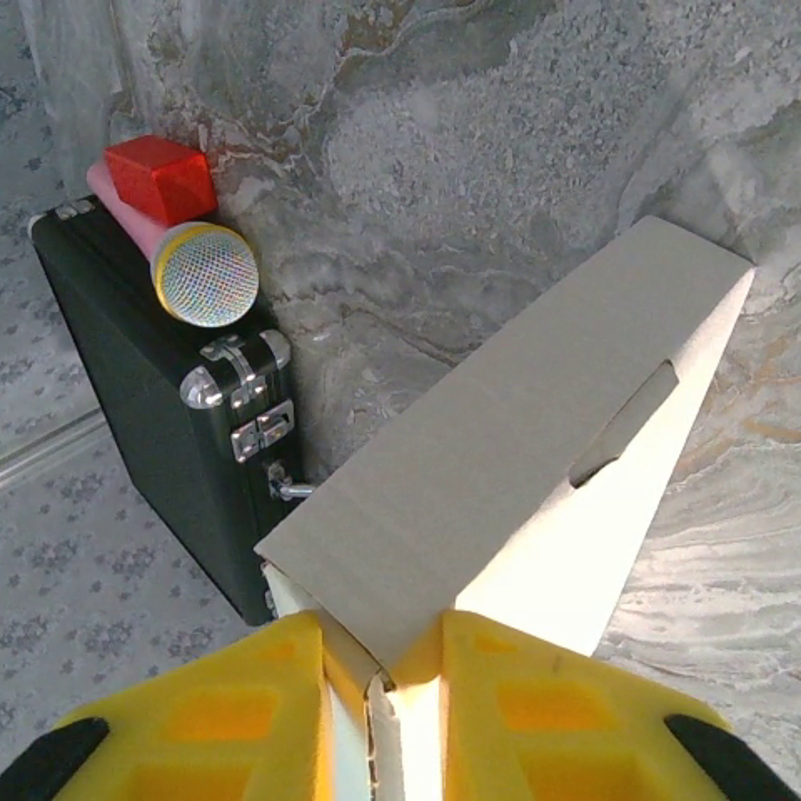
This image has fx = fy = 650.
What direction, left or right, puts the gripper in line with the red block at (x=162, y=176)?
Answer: Left
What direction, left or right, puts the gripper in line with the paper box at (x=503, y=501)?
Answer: Right
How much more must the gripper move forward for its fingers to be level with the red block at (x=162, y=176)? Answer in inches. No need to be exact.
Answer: 10 inches
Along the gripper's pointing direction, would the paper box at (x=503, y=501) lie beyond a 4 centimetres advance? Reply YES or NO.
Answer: NO
